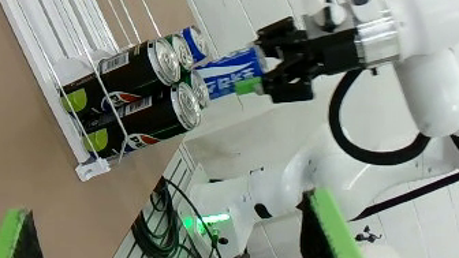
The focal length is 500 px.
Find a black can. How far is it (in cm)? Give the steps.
Pixel: (135, 74)
Edge pixels: (62, 106), (175, 56)
Span in pixels = √((175 − 62)² + (106 − 56)²) = 124 px
True span ≈ 14.3 cm
Distance from the camera = focal length × true span ÷ span in pixels = 500 × 14.3 ÷ 124 = 57.7 cm
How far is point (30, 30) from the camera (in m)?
0.563
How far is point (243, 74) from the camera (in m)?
0.656
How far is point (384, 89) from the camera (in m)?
2.066
